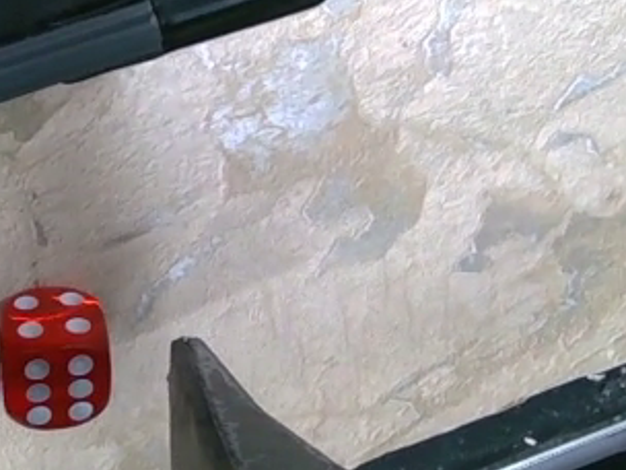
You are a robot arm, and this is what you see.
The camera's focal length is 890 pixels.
Q: is pixel (279, 337) behind pixel (396, 19) depth-wise
A: Yep.
Q: With pixel (213, 143) as zero, what's the depth of pixel (517, 429) in cm?
A: 8.1 centimeters.
Q: Checking: how far is pixel (581, 60) from my camera right now in cm?
A: 16.5 centimeters.
Q: Which sits in front relative to the camera, pixel (17, 11) or pixel (293, 77)?
A: Pixel (17, 11).
Q: How far apart are pixel (17, 11) and pixel (581, 60) in real space, point to point in cm?
A: 11.6 centimeters.
